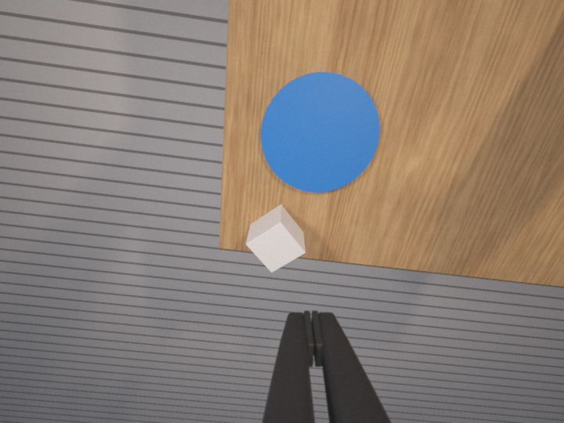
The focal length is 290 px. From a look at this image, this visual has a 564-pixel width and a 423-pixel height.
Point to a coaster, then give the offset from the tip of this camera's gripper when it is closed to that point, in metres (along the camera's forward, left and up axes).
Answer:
[319, 131], offset (0.117, -0.019, 0.105)

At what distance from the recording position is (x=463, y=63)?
0.21m

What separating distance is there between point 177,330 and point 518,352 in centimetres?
151.6

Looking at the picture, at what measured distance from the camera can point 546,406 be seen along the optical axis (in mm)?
1483

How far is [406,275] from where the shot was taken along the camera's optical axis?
113.1 centimetres

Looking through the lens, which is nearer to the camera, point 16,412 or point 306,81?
point 306,81

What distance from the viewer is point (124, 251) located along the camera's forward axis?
1.10 meters

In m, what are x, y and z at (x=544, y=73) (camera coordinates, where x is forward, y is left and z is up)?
(0.215, -0.192, 0.101)

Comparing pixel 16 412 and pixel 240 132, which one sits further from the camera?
pixel 16 412

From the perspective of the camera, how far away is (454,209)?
0.866ft

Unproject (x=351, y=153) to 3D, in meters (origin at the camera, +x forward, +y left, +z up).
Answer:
(0.238, -0.056, 0.047)

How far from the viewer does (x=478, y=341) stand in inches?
50.52

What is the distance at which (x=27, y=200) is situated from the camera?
1007 mm

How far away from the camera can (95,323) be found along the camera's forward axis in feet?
4.13

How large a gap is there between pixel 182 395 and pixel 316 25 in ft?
5.65

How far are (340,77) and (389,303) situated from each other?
1.16 meters

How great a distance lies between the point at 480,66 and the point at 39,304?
1.60m

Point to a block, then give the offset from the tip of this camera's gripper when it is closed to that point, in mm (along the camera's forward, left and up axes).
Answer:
(276, 239), offset (124, 16, 20)

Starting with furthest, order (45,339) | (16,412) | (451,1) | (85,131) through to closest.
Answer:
1. (16,412)
2. (45,339)
3. (85,131)
4. (451,1)
